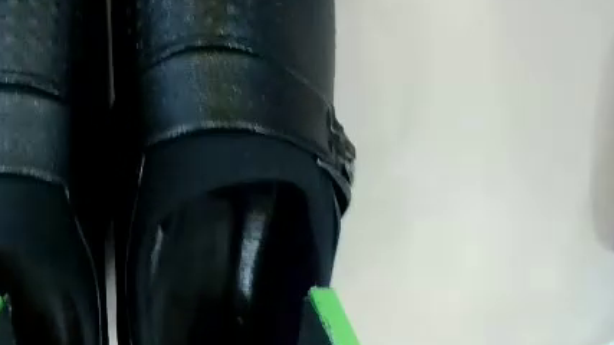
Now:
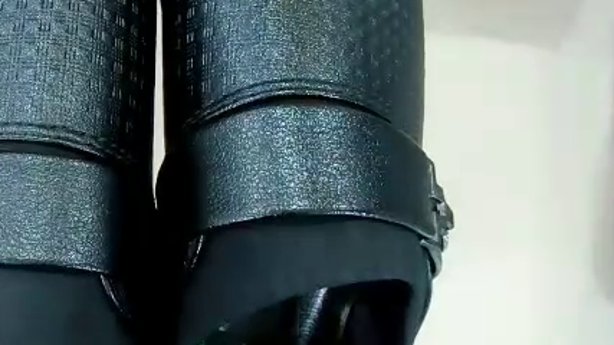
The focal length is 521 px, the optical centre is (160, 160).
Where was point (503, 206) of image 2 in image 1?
[483, 123]
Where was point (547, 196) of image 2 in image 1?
[539, 111]
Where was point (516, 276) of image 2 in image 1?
[496, 217]
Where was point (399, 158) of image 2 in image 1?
on the gripper
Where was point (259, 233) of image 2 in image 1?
moved
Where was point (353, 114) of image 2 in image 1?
moved
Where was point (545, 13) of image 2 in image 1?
out of view
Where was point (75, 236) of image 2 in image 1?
moved
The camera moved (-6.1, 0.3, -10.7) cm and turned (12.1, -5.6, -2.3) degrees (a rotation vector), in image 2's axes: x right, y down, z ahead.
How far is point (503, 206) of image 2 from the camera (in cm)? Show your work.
Same point in image 1: (483, 123)
Lens distortion: too large to triangulate
Depth ≈ 33.0 cm
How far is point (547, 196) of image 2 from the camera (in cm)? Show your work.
Same point in image 1: (539, 111)
Lens distortion: too large to triangulate
Depth ≈ 33.0 cm
